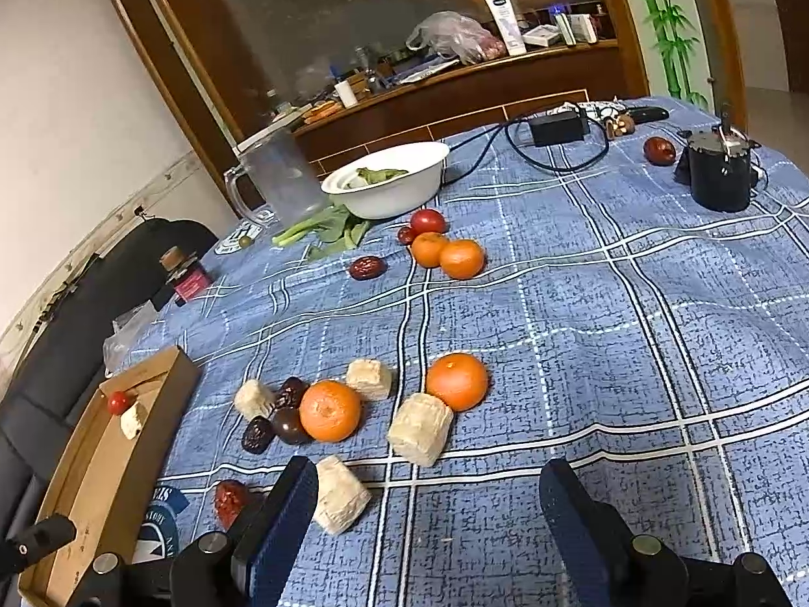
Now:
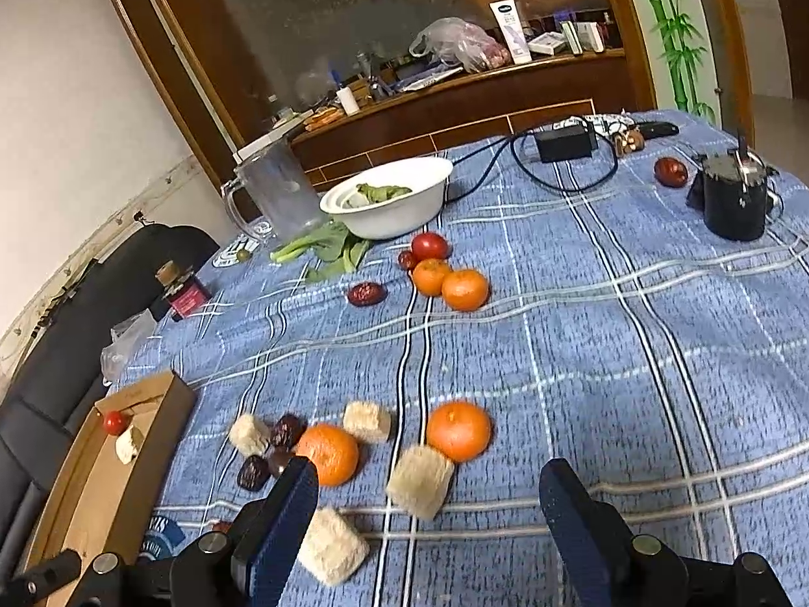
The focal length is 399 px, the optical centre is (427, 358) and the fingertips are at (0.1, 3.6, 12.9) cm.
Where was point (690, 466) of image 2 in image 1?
[682, 410]
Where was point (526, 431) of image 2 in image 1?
[522, 382]
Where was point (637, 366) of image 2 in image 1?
[627, 320]
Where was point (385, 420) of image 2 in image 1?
[387, 377]
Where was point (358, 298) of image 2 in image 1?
[359, 271]
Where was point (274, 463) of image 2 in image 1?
[278, 422]
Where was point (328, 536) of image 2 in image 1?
[332, 480]
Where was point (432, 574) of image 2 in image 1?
[433, 518]
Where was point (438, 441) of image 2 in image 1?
[437, 389]
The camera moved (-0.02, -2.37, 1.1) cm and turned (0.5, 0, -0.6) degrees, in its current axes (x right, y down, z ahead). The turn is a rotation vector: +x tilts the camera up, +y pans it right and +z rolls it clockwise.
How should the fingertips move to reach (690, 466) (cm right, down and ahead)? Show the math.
In image 1: (682, 410)
Lens distortion: too large to triangulate
Depth ≈ 15.4 cm
Right of the camera ≈ 12.5 cm
Down from the camera ≈ 5.1 cm
From the fingertips = (right, down, depth) - fingertips = (12.5, 5.1, 15.4) - (0.1, 3.6, 12.9) = (12.4, 1.5, 2.5) cm
Between the fingers? no
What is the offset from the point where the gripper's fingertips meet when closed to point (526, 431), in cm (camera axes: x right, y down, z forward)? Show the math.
In image 1: (522, 382)
Lens distortion: small
With the camera's turn undone = (522, 382) rotated by (-0.5, 0, 0.6) degrees = (522, 386)
Shift in y = 386 - 431 = -45 px
Pixels from centre = 386 - 358 = 28 px
Depth = (focal length × move down - pixels from centre × move ahead) / shift = (399 × (-2.37) - 28 × 1.1) / (-45) = (-945.63 - 30.8) / (-45) = -976.43 / (-45) = 21.7 cm
Right of the camera ≈ 5.6 cm
Down from the camera ≈ 4.1 cm
From the fingertips = (right, down, depth) - fingertips = (5.6, 4.1, 21.7) - (0.1, 3.6, 12.9) = (5.5, 0.5, 8.8) cm
Between the fingers? no
